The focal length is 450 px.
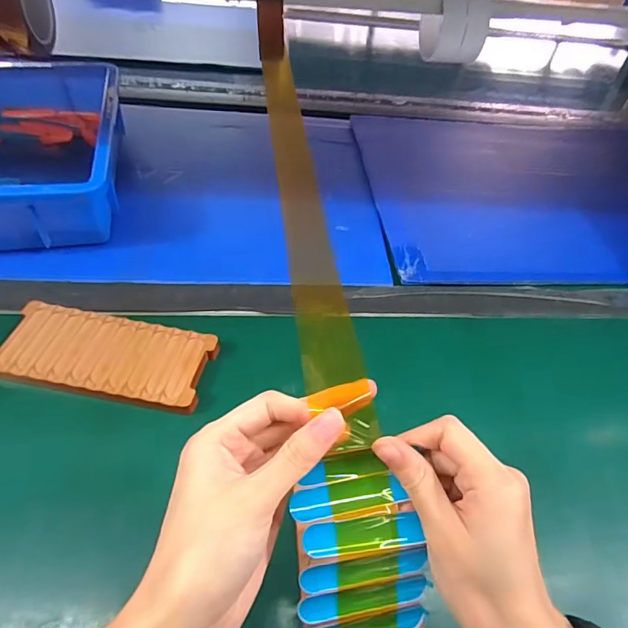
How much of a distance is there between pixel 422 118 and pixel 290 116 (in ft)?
1.452

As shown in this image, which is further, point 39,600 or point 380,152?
point 380,152

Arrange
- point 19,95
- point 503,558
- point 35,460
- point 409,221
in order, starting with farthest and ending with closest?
point 19,95 → point 409,221 → point 35,460 → point 503,558

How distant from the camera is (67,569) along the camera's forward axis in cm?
30.6

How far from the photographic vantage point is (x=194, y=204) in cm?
55.6

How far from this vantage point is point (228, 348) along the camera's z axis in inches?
16.50

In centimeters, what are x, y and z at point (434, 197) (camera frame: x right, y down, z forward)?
(16.9, -16.3, 61.7)

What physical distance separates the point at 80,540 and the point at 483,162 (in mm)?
687

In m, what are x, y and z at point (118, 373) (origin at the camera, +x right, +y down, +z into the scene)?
(-0.162, 0.050, 0.384)

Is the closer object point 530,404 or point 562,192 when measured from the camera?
point 530,404

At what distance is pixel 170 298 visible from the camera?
461mm

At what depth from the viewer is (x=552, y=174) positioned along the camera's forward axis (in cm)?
66.9

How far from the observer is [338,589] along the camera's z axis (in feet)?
0.650

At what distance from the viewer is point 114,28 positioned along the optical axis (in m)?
0.910

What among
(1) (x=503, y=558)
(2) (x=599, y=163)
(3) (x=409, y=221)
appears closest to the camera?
(1) (x=503, y=558)

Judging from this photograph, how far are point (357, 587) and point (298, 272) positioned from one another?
16.7 cm

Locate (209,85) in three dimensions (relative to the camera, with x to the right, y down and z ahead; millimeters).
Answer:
(-176, -392, 788)

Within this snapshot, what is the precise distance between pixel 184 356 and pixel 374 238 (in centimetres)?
26.6

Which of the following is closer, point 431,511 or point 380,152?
point 431,511

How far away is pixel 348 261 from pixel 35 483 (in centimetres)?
35.2

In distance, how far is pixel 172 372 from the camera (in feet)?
1.271

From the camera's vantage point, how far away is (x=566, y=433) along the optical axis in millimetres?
380

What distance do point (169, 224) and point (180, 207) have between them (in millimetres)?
33
